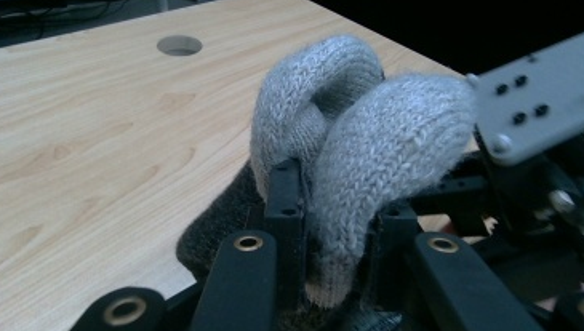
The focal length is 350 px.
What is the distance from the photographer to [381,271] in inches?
3.20

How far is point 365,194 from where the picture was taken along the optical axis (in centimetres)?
8.2

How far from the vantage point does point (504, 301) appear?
5.6 cm

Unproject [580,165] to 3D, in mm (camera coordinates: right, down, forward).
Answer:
(129, 0, 155)

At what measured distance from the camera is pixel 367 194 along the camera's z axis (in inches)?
3.21

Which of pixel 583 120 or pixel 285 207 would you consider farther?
pixel 583 120

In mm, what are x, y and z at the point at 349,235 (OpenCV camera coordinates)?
(14, 17, 83)

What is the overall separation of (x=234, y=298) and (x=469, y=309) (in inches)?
1.49

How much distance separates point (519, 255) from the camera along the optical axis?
0.178 meters

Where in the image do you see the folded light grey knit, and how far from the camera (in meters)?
(367, 138), 0.084 meters

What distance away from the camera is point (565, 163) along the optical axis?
0.157 metres

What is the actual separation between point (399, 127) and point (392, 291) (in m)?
0.039

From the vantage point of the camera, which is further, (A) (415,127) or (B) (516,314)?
(A) (415,127)

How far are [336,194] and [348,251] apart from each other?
0.014 meters

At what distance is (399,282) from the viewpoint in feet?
0.267

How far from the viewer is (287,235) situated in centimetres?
7.8

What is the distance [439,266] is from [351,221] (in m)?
0.023
